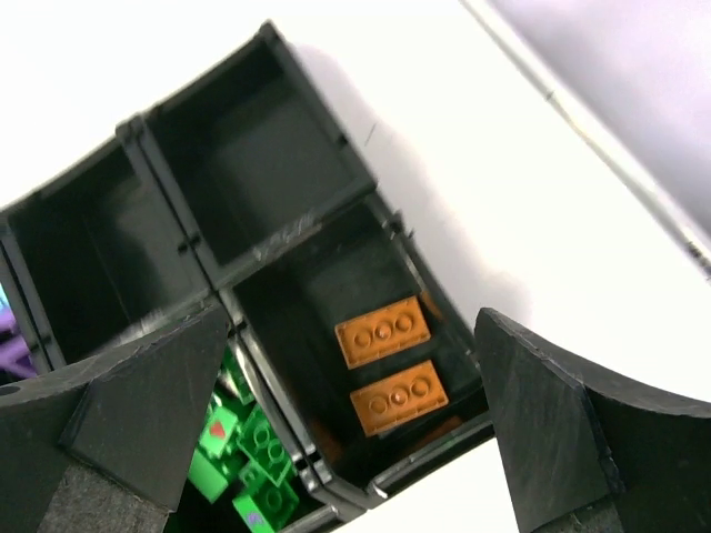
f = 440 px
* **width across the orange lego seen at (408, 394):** 3.3 cm
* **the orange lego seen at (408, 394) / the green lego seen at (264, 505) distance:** 12.0 cm
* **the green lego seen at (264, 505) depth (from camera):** 28.6 cm
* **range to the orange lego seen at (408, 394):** 31.1 cm
